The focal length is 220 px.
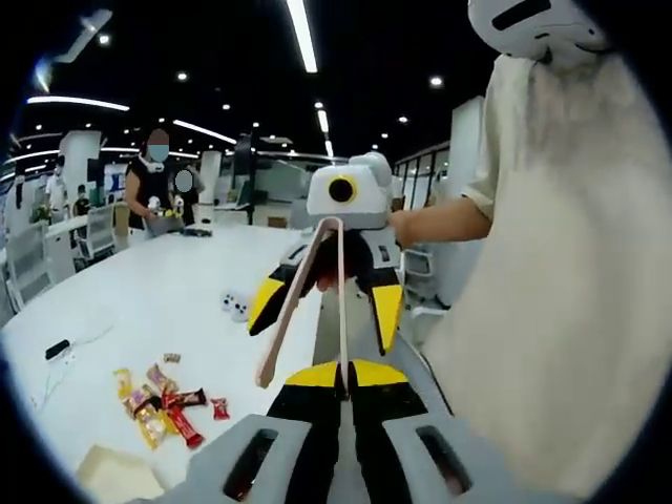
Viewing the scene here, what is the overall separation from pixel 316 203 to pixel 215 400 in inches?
14.85

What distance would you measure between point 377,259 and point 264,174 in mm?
5621

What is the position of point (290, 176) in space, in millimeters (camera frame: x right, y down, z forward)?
(-1220, -1980, 5139)

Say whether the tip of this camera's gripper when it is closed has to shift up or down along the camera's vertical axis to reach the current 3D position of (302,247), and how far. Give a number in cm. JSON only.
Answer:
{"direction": "up", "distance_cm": 6.0}

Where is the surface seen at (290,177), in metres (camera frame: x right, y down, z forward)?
(-1.219, -1.953, 5.144)

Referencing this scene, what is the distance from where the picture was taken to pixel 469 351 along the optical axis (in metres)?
0.18

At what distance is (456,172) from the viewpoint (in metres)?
2.32

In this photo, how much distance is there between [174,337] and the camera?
42.2 cm

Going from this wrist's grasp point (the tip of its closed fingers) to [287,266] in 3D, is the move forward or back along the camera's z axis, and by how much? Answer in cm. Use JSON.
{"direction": "forward", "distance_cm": 6.2}

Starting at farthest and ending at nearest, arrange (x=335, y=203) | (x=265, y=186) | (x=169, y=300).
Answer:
(x=265, y=186), (x=169, y=300), (x=335, y=203)

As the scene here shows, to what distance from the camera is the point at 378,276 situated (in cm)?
16.4

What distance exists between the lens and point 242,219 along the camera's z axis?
1.97 meters

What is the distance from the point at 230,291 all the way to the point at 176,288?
9.99 inches

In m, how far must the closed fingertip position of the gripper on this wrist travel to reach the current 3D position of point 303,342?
0.45

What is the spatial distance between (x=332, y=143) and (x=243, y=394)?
584.7 centimetres

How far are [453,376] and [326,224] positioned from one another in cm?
19.8

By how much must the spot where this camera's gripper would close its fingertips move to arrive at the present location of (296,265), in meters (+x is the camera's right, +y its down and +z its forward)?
(-0.034, -0.044, 0.062)

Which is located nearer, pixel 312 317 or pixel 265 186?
pixel 312 317

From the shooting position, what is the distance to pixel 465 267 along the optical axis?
2018 mm

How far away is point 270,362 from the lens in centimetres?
11.0

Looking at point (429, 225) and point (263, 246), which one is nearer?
point (429, 225)

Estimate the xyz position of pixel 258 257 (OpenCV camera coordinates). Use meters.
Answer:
(-0.403, 0.002, 1.058)

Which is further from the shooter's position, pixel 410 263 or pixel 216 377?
pixel 410 263

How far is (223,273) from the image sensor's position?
828 millimetres

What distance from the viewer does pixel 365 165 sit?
20.8 cm

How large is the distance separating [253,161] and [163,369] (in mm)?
1848

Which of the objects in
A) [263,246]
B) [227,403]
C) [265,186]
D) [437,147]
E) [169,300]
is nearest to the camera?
[227,403]
